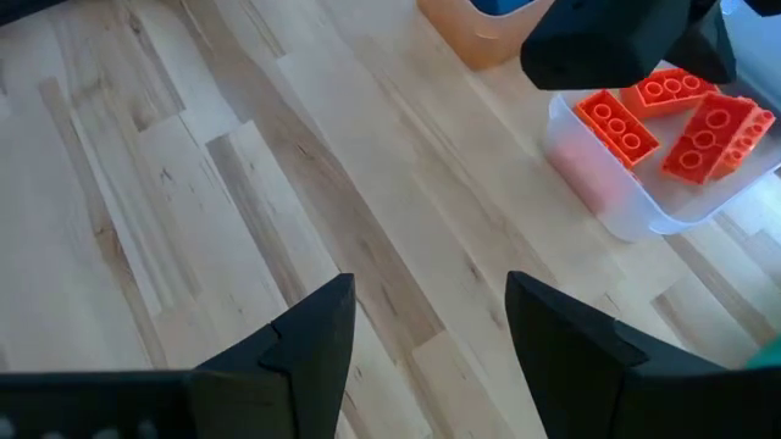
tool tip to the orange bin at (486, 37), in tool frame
58 mm to the right, 82 mm up, 246 mm forward.
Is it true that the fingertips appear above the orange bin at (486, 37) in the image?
No.
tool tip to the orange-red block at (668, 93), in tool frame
207 mm to the right, 41 mm up, 238 mm forward.
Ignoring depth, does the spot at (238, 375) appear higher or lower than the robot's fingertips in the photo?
Lower.
